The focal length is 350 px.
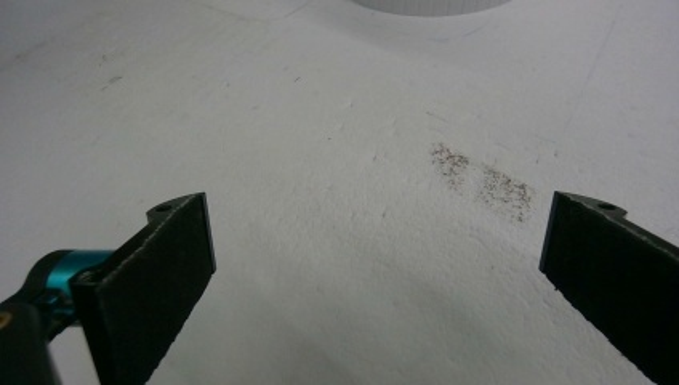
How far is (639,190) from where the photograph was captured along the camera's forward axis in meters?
0.151

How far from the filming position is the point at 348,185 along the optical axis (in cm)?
16.6

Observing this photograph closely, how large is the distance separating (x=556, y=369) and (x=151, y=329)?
0.124 meters

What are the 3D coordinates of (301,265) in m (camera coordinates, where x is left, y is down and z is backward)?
(0.015, 0.030, -0.145)

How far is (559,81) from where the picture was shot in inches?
7.73

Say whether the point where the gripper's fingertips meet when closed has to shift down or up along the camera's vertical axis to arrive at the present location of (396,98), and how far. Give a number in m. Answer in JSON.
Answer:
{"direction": "up", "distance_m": 0.060}

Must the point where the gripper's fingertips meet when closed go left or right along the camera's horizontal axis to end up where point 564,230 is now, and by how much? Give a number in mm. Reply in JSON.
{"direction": "right", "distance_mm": 47}

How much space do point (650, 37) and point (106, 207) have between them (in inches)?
12.80

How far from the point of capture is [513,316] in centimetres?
12.6

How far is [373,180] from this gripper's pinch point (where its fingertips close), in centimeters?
5.6

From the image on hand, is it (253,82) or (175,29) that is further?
(175,29)

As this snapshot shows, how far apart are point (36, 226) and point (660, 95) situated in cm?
32.5

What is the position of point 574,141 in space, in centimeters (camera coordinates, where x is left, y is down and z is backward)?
(-11.6, -2.5, -17.0)

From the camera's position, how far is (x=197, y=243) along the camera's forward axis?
8.6 cm

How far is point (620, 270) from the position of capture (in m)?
0.071

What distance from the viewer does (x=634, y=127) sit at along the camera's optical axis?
172mm

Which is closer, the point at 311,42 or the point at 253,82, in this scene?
the point at 253,82

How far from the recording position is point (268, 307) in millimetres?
136

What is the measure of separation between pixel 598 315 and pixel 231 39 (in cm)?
25.9

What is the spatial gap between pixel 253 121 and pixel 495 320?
0.154 m

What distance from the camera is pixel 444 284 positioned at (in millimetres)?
135

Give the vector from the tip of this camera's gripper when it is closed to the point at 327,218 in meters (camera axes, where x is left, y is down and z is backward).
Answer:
(0.014, 0.006, -0.044)

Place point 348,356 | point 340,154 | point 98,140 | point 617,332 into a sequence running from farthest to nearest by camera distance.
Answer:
1. point 98,140
2. point 340,154
3. point 348,356
4. point 617,332

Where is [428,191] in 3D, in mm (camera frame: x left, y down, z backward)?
(-41, 0, -161)

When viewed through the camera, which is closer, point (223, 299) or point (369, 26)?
point (223, 299)

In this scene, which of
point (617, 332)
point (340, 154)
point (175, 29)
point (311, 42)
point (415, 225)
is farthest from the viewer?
point (175, 29)

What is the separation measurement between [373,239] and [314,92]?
0.104 meters
